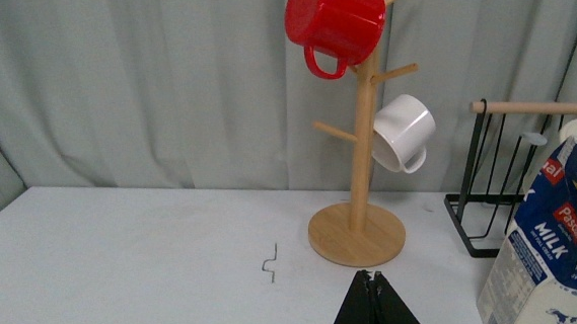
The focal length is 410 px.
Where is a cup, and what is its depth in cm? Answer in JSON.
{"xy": [335, 16], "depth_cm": 34.4}
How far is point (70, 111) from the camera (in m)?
0.539
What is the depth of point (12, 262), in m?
0.482
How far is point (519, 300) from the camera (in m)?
0.348
